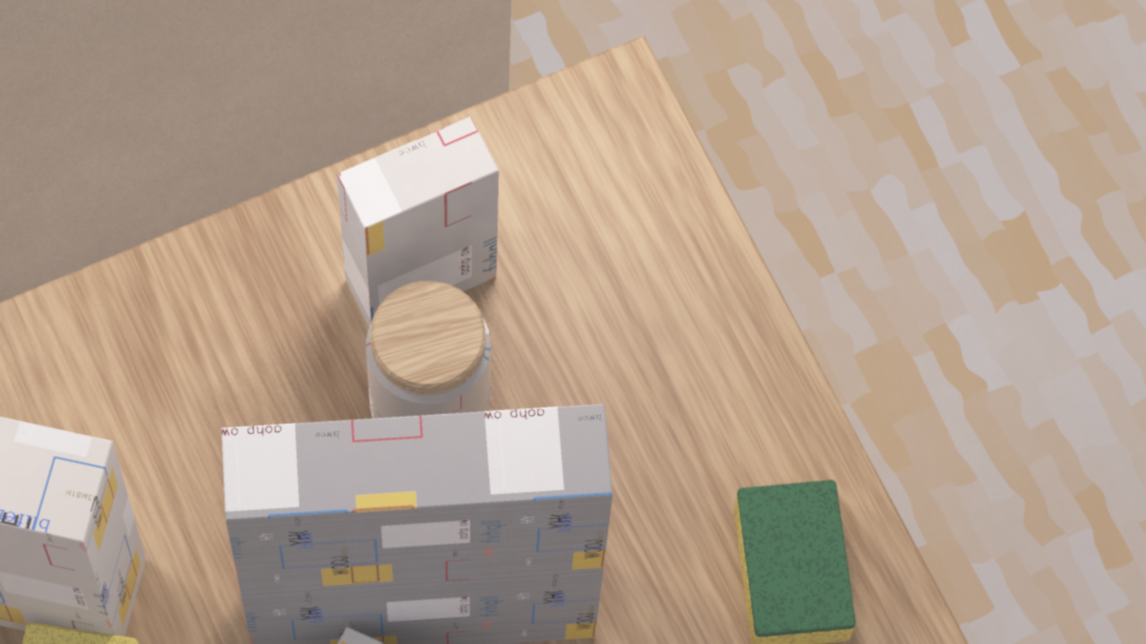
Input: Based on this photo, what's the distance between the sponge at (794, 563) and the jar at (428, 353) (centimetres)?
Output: 26 cm
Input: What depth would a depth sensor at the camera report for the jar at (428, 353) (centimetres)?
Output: 200 cm
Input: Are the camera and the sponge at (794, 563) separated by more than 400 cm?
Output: no
